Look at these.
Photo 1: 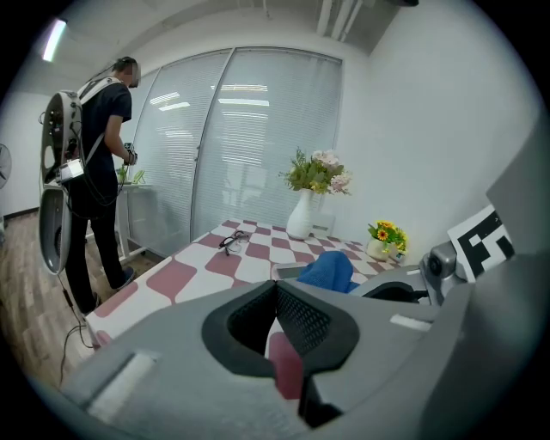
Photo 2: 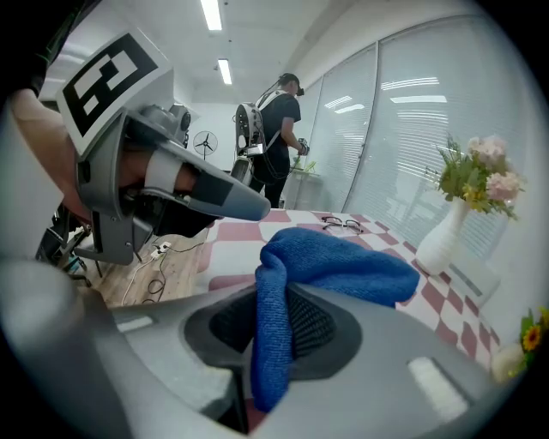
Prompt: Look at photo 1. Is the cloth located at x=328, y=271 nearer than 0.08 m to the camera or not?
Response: nope

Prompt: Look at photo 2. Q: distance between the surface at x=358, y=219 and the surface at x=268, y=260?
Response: That's roughly 0.454 m.

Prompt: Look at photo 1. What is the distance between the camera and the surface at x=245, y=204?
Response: The depth is 1.006 m.

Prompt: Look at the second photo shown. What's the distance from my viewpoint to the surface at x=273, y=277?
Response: I'd say 0.102 m.

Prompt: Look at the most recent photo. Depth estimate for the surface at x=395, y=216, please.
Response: Maybe 0.670 m.

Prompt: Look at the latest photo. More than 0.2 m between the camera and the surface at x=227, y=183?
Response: nope

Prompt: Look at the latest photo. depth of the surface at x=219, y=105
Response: About 2.988 m.

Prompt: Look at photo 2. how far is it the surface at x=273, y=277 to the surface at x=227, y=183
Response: Roughly 0.081 m.

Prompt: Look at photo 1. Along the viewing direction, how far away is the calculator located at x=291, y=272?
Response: Maybe 0.237 m.

